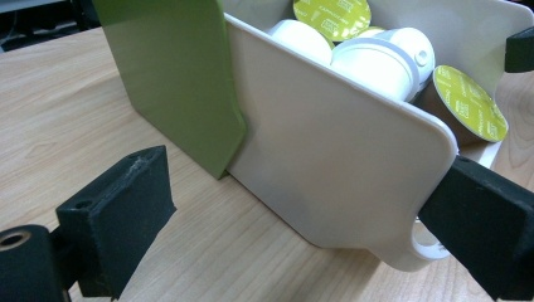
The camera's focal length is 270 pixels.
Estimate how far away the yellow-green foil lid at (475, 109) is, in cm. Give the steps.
Actual size ≈ 5.3 cm
Opposite edges: (435, 69), (504, 138)
Size in pixels = √((504 - 435)² + (138 - 69)²) = 98 px
Distance from the camera = focal length × actual size / size in pixels = 270 × 5.3 / 98 = 14.6 cm
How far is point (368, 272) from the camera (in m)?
0.156
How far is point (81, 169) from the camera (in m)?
0.199
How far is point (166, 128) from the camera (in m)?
0.211
